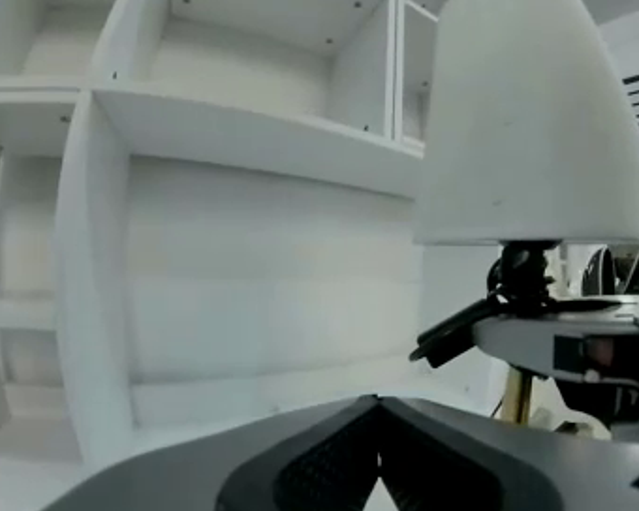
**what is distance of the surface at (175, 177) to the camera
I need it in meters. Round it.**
About 0.54 meters.

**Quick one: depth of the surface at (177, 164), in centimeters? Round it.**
About 54 centimeters.

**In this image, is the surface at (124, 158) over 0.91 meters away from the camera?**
No.

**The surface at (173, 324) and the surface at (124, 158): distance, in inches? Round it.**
About 13 inches.

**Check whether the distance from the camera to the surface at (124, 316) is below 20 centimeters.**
No.

